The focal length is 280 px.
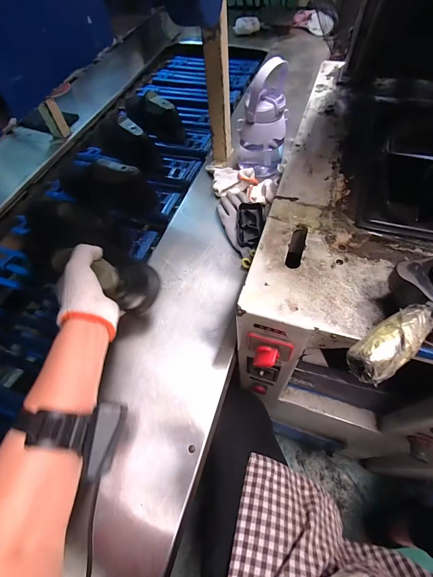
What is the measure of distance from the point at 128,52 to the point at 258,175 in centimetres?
114.1

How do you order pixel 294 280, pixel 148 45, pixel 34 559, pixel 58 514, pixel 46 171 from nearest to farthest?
pixel 34 559, pixel 58 514, pixel 294 280, pixel 46 171, pixel 148 45

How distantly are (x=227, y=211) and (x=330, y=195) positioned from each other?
0.793ft

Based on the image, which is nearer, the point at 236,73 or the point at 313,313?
the point at 313,313

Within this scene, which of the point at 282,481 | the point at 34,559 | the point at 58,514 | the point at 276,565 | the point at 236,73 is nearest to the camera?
the point at 34,559

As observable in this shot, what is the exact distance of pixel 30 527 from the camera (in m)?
0.243

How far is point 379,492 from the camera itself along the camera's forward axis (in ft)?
3.479

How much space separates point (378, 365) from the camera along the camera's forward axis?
0.228 metres

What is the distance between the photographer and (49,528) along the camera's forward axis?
25.0 cm

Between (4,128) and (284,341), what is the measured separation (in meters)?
0.363

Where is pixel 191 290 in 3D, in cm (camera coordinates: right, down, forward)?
(-4.9, 0.4, 54.6)

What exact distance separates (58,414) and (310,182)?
1.522 feet

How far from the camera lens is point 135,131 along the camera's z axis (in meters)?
0.739

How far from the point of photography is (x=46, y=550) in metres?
0.241

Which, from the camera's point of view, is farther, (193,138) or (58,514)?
(193,138)

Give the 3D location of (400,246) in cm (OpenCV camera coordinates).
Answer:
(24.3, -5.5, 37.4)

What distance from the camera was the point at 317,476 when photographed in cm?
95.8

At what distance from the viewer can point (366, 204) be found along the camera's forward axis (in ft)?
1.348

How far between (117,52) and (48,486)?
5.503ft

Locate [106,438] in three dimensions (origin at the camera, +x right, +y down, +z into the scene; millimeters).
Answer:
(-113, 155, 291)

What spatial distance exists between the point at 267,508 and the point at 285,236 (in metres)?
0.428

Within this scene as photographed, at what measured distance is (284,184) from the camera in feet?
1.509

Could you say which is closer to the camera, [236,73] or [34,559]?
[34,559]
